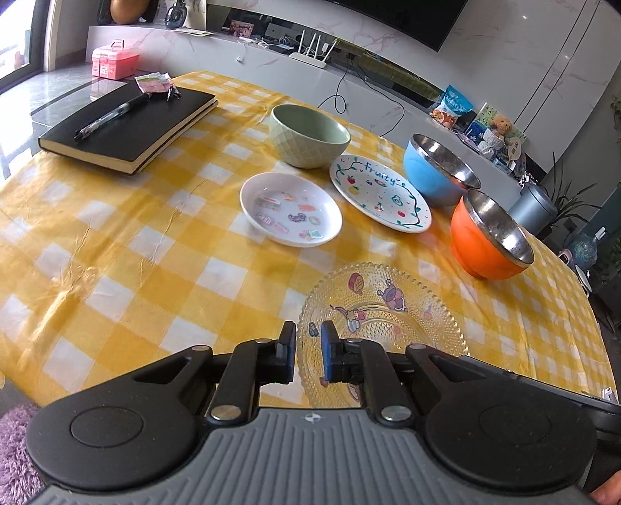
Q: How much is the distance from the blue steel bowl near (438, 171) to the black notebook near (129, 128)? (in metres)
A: 0.36 m
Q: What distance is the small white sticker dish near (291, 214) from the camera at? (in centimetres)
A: 26 cm
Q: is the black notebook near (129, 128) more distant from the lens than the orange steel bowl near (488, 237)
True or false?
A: false
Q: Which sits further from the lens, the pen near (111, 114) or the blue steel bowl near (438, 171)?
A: the blue steel bowl
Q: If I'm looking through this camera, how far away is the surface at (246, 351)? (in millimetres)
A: 93 mm
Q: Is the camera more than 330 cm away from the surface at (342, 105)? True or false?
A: false
